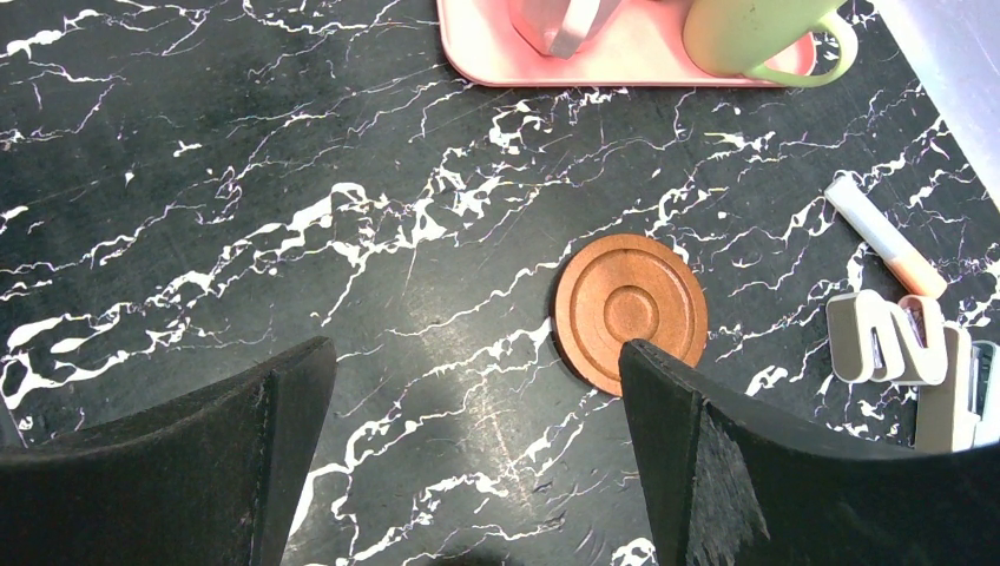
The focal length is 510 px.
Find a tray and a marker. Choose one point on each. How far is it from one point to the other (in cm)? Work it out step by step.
Tray: pixel (633, 56), depth ≈ 38.0 cm
Marker: pixel (914, 271), depth ≈ 38.8 cm
Gap across the image ≈ 27.1 cm
Depth gap = 38.8 - 38.0 = 0.8 cm
Straight-line distance = √(gap across the image² + depth gap²) = √(27.1² + 0.8²) = 27.1 cm
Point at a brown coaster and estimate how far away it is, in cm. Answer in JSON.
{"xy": [630, 295], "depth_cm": 34.5}
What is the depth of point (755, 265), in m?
0.377
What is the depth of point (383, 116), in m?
0.335
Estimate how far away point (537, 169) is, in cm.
35.2
